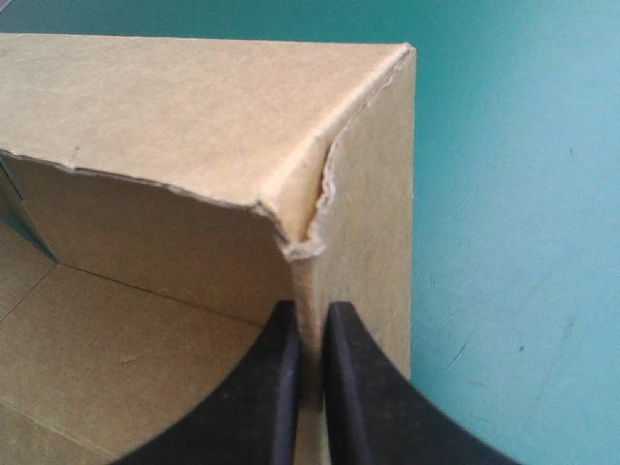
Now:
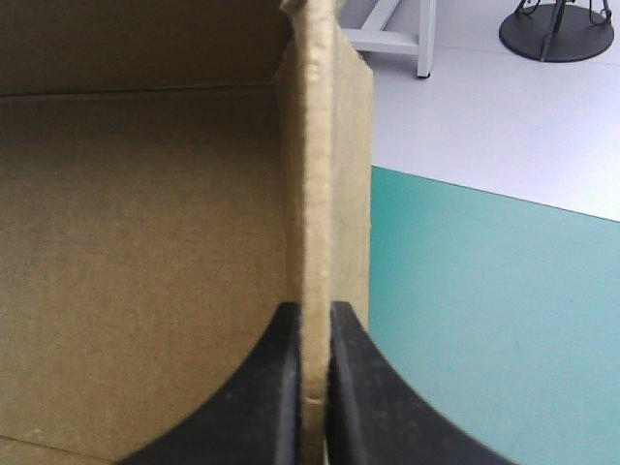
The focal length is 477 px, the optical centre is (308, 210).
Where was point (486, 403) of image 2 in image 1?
[519, 217]
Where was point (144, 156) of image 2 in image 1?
out of view
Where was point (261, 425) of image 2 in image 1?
on the gripper
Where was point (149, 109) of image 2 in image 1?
out of view
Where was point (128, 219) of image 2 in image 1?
out of view
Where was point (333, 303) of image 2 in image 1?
on the gripper
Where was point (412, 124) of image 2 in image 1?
out of view
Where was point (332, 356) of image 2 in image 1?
on the gripper
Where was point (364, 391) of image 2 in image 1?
on the gripper
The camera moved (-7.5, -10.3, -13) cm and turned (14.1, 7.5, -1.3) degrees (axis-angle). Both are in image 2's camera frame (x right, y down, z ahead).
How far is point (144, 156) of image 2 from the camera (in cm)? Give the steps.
Same point in image 1: out of view, so can't triangulate
Depth by eye ~ 22.6 cm
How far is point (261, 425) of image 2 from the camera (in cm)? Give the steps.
Same point in image 1: it moves with the camera, so can't triangulate
Depth by eye ~ 6.8 cm
